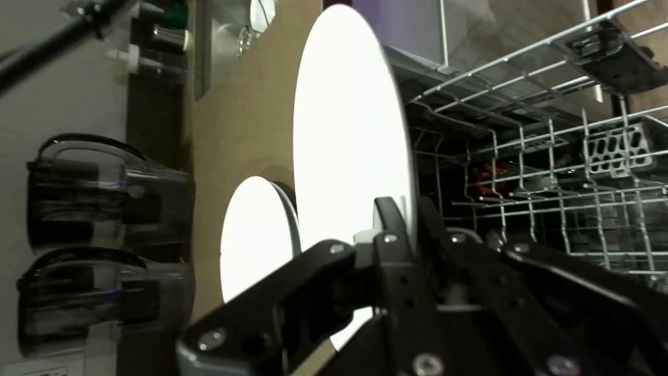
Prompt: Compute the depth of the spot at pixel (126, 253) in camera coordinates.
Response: approx. 66.5 centimeters

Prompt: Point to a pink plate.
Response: not found

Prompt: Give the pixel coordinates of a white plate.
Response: (349, 125)

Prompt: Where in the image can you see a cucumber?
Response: no cucumber in view

